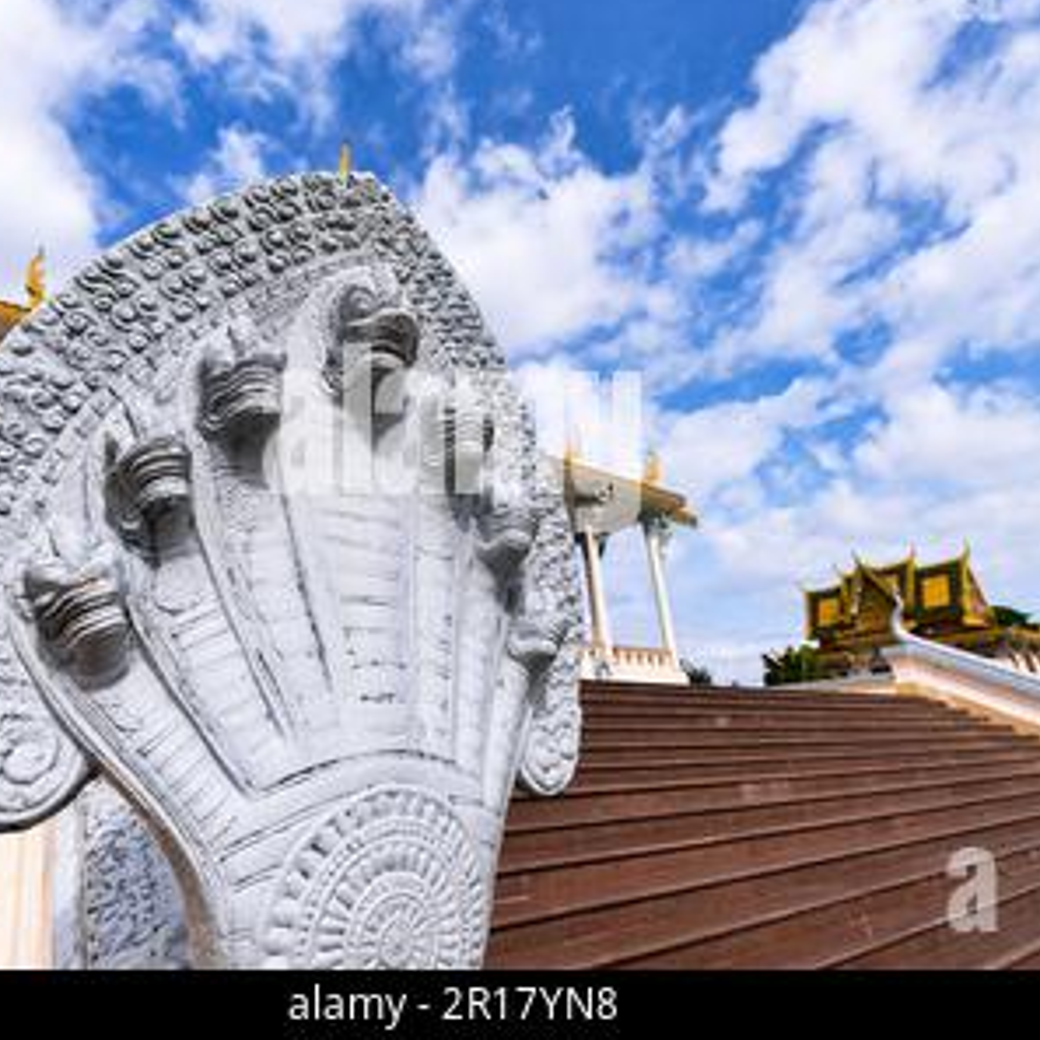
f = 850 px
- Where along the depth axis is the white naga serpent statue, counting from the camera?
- Looks like 5.2 ft.
